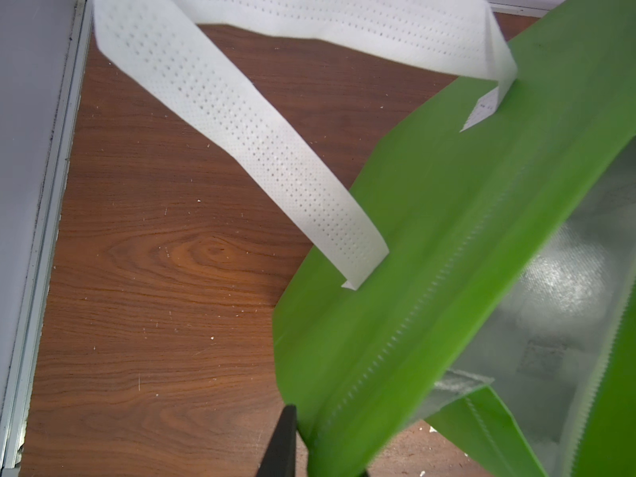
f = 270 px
How far into the scene is the point at <409, 437>, counting from the camera? -> 30.8cm
For the log: distance between the point at <289, 78> and the point at <28, 445>? -> 51.1cm
Okay, the point at <289, 78> versus the point at <512, 276>: which one's closer to the camera? -> the point at <512, 276>
distance the point at <512, 276> and the point at <23, 420> -> 44.7cm
Along the viewing direction, how far away is the point at <325, 86>? -> 39.6cm
How long would a straight line from the point at <409, 437> to the point at <161, 375> be? -> 29.6cm
How far does the point at <161, 375> lie from the point of view of this shot? -> 28.5cm
Tell me the distance from the viewpoint to the point at <28, 445>. -> 25.4cm
